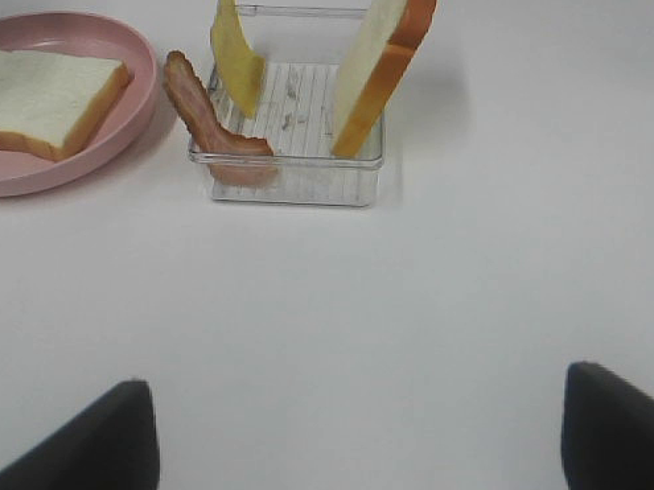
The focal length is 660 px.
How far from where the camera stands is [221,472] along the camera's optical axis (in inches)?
13.92

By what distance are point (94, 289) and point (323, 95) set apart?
248 mm

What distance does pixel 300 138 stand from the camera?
52.6 centimetres

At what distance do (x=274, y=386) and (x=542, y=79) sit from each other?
0.36 meters

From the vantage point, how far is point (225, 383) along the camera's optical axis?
1.271 feet

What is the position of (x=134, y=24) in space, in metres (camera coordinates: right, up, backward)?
(-0.180, 0.207, -0.631)

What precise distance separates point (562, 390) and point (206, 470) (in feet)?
0.67

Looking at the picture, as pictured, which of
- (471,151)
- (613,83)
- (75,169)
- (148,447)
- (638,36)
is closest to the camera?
(148,447)

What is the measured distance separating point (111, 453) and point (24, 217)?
41.9 cm

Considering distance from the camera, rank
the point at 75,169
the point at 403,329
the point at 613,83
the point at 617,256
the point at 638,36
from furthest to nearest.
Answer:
the point at 638,36 → the point at 613,83 → the point at 75,169 → the point at 617,256 → the point at 403,329

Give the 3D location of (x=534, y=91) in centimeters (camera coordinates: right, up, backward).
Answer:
(17.6, 13.0, -55.8)

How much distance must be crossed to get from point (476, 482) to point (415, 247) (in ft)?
0.53

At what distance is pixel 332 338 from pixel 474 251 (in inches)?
4.67

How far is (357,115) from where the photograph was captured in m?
0.47

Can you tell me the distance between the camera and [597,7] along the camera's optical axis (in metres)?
0.64

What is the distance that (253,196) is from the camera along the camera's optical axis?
1.563 feet

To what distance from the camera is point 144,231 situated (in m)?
0.47

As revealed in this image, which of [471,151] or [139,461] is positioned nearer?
[139,461]

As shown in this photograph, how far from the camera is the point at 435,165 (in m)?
0.50

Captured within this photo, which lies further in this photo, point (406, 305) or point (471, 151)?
point (471, 151)

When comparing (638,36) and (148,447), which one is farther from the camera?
(638,36)

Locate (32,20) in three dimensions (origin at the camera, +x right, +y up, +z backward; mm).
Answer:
(-255, 195, -588)

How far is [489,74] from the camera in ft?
1.88
